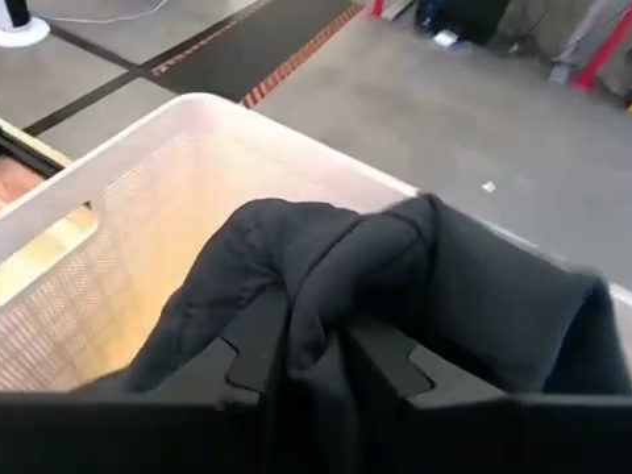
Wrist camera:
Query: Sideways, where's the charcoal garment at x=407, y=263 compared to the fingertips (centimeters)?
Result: 2.1 cm to the right.
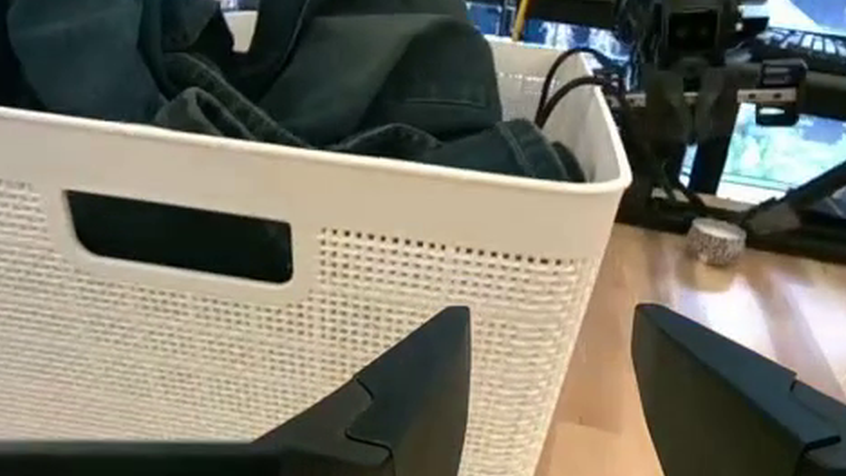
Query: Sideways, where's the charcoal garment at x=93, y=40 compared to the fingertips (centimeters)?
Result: 16.5 cm to the left.
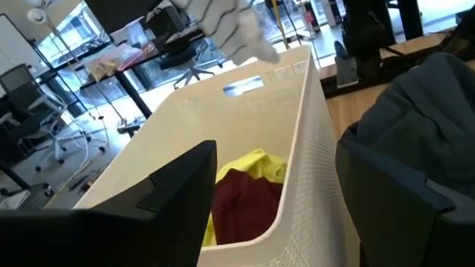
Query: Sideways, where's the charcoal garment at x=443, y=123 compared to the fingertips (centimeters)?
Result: 15.1 cm to the right.
